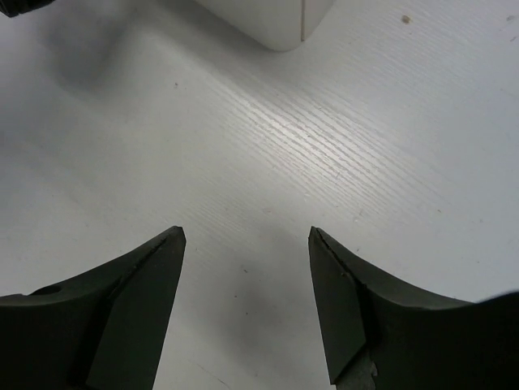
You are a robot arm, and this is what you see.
In the approach direction, what's the distance between the fingertips and the organizer at (275,23)?
Answer:
14.4 cm
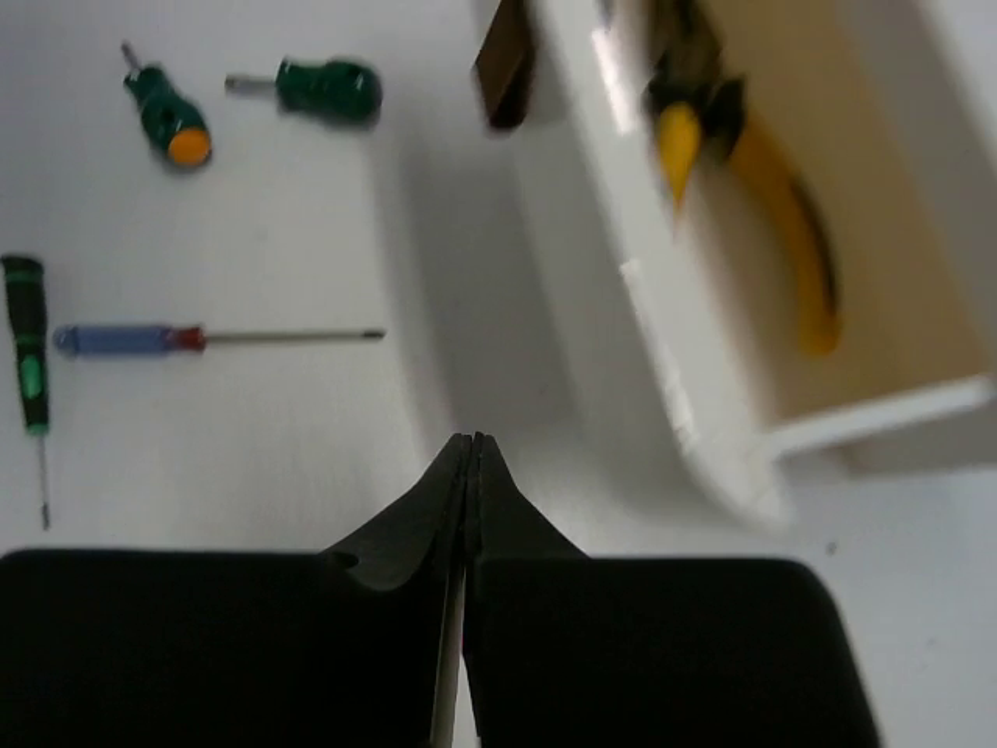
In the approach direction, what's the distance between the fingertips and the pliers at (782,234)?
Answer:
7.9 cm
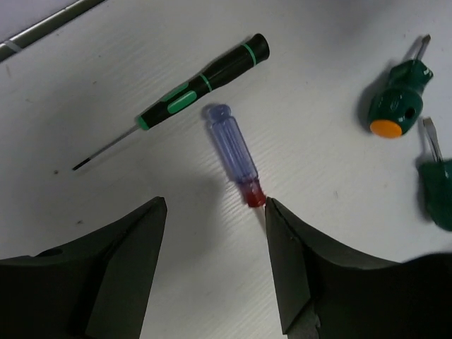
In the approach direction, what's the distance between the fingertips and the red-blue screwdriver at (232,152)?
Answer:
4.8 cm
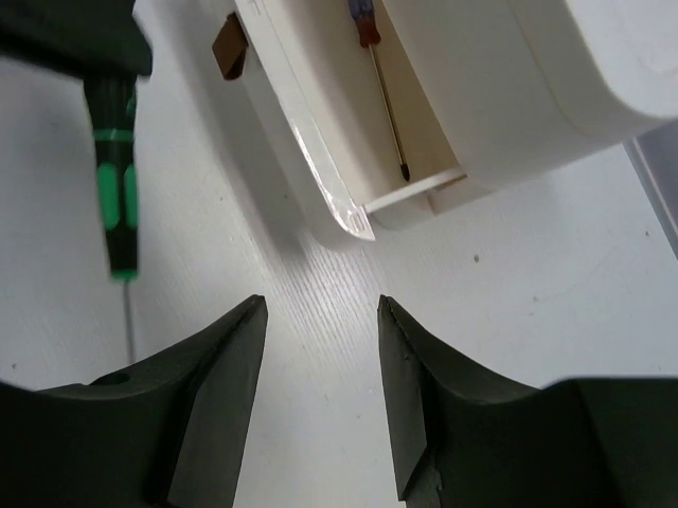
In the approach direction, what's the distance between the fingertips and the red-blue screwdriver at (384,101)?
Answer:
18.6 cm
